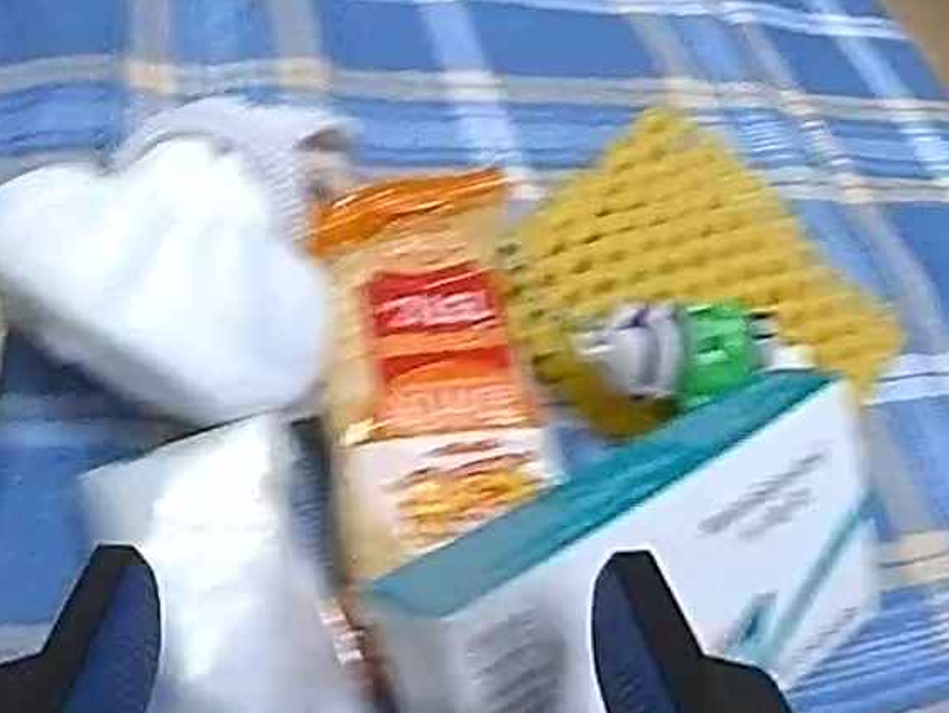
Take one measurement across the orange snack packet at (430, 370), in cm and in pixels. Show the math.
Real size ≈ 3.5 cm
Edge pixels: (324, 390), (519, 355)
Size in pixels = √((519 - 324)² + (390 - 355)²) = 198 px
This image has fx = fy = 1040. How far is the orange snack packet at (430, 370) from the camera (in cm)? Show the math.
Distance from the camera = focal length · real size / size in pixels = 1040 · 3.5 / 198 = 18.4 cm
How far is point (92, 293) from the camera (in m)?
0.16
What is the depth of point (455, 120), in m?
0.26
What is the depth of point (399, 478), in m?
0.17
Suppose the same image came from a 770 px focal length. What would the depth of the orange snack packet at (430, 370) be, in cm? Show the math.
Distance from the camera = focal length · real size / size in pixels = 770 · 3.5 / 198 = 13.6 cm
